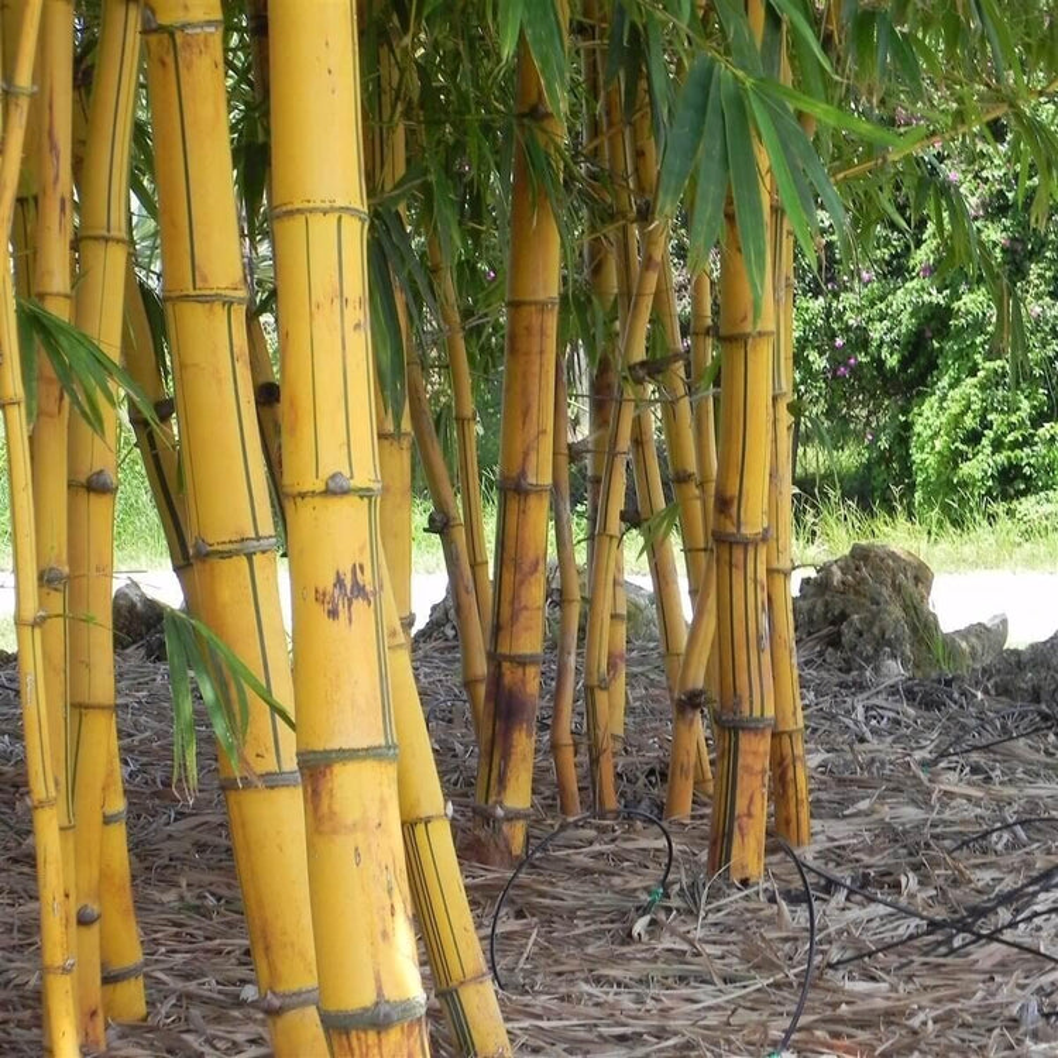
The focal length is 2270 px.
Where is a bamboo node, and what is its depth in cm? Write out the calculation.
Position in the image: (375, 1014)
Opposite edges: (320, 1023), (425, 1006)
Size in pixels = √((425 − 320)² + (1023 − 1006)²) = 106 px
Actual size ≈ 10.5 cm
Depth = focal length × actual size / size in pixels = 2270 × 10.5 / 106 = 224.9 cm
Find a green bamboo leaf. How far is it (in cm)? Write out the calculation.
Position in the image: (745, 188)
Opposite edges: (725, 69), (759, 315)
Size in pixels = √((759 − 725)² + (315 − 69)²) = 248 px
Actual size ≈ 26.9 cm
Depth = focal length × actual size / size in pixels = 2270 × 26.9 / 248 = 246.2 cm
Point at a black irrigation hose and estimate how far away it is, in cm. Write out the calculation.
Position in the image: (559, 832)
Opposite edges: (488, 930), (663, 824)
Size in pixels = √((663 − 488)² + (930 − 824)²) = 205 px
Actual size ≈ 29.7 cm
Depth = focal length × actual size / size in pixels = 2270 × 29.7 / 205 = 328.9 cm
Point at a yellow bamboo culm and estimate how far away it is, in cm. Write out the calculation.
Position in the image: (521, 484)
Opposite edges: (504, 856), (526, 44)
Size in pixels = √((526 − 504)² + (856 − 44)²) = 812 px
Actual size ≈ 117.0 cm
Depth = focal length × actual size / size in pixels = 2270 × 117.0 / 812 = 327.1 cm
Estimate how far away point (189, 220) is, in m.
2.40
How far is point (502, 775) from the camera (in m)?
3.40
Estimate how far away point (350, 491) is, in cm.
225.0
